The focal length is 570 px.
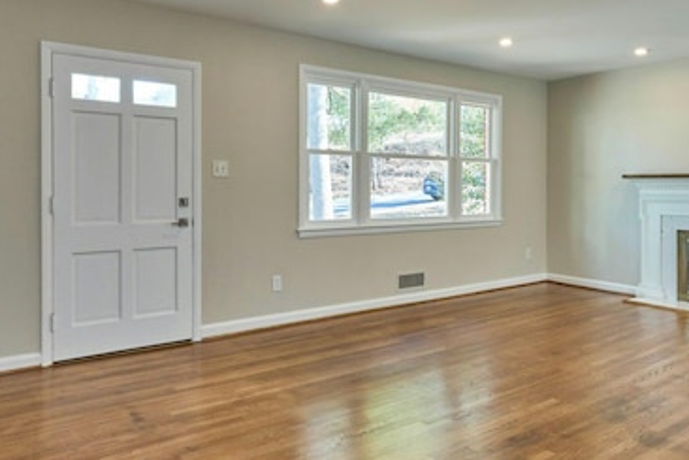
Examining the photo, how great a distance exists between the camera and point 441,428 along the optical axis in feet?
9.36

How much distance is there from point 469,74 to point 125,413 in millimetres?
4674

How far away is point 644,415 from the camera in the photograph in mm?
2965

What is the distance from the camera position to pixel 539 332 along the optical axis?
15.2 ft

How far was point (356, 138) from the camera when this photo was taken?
5255 mm

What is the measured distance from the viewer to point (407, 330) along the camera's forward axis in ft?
15.5

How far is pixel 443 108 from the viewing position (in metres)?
5.93

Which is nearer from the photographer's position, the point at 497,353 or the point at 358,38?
the point at 497,353

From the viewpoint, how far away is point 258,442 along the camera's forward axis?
2758 millimetres

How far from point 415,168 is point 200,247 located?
235 centimetres

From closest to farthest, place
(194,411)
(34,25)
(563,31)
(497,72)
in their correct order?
(194,411), (34,25), (563,31), (497,72)

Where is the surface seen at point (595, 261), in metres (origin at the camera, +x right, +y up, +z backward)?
(2.89, -0.35, -6.49)

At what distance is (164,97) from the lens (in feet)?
13.8

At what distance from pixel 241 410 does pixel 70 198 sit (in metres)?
1.89

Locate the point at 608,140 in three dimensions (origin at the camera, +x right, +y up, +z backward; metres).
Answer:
(2.99, 1.01, -6.27)

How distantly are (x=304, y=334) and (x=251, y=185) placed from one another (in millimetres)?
1265

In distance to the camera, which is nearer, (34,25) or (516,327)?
(34,25)

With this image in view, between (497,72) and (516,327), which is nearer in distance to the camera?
(516,327)

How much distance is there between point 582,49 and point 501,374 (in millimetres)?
3319

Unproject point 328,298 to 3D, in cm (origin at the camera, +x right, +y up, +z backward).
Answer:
(-13, -60, -520)

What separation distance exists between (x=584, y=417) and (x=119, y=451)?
2247 millimetres

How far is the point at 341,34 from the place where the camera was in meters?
4.83

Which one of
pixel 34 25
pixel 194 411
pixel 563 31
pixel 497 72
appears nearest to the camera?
pixel 194 411
